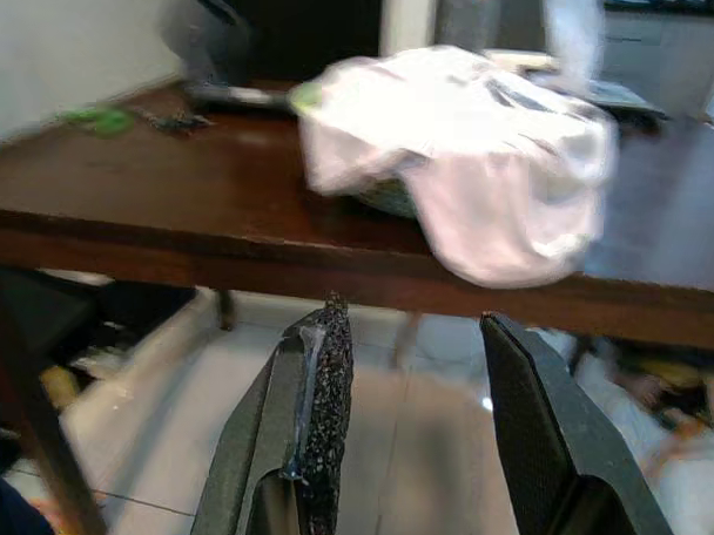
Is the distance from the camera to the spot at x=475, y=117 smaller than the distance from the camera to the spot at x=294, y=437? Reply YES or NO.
NO

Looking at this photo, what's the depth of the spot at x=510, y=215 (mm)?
409 mm

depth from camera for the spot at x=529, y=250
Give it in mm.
416 mm

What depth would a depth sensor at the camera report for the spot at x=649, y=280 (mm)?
427 mm

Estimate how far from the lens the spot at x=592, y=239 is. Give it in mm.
455 mm

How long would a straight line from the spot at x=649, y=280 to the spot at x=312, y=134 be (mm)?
335 mm

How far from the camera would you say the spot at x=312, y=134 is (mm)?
452 mm

